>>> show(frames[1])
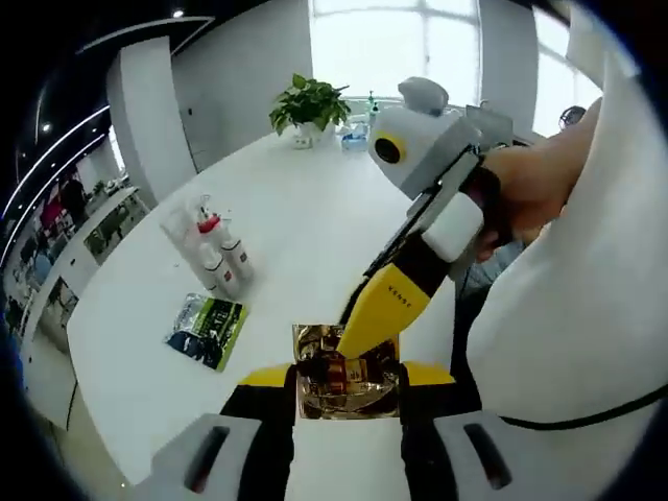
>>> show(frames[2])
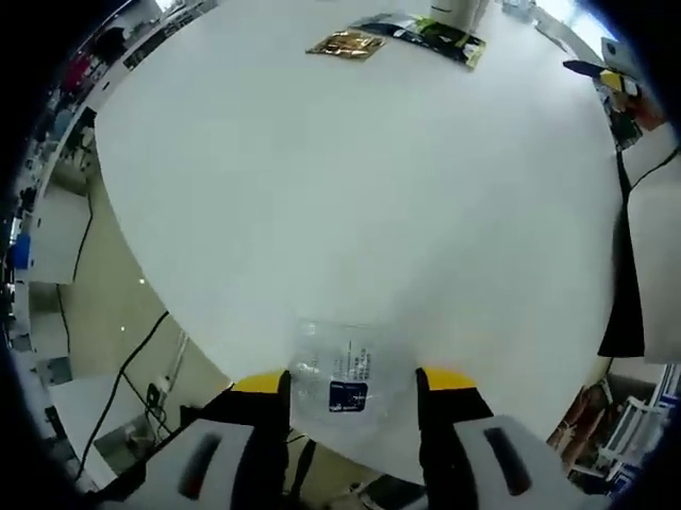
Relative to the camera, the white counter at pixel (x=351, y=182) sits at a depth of 12.8 cm.
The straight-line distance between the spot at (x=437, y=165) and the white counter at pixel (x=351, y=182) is 5.9 cm.
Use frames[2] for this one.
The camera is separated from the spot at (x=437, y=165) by 12.9 cm.
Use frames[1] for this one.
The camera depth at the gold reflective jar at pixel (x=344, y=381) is 10.6 cm.
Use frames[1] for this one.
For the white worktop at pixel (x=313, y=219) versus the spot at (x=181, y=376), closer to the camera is the spot at (x=181, y=376).
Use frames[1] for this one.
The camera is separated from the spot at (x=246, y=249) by 43.8 cm.
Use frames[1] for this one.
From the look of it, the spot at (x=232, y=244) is 31.6 cm from the camera.
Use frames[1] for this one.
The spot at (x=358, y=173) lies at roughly 66.2 cm from the camera.
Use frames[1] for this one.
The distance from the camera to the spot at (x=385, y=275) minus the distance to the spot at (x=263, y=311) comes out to -23.3 cm.
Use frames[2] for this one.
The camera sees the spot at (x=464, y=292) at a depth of 12.2 cm.
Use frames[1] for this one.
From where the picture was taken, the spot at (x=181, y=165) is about 194.2 cm away.
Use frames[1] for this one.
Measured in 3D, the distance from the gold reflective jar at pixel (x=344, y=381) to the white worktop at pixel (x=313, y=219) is 42.6 cm.
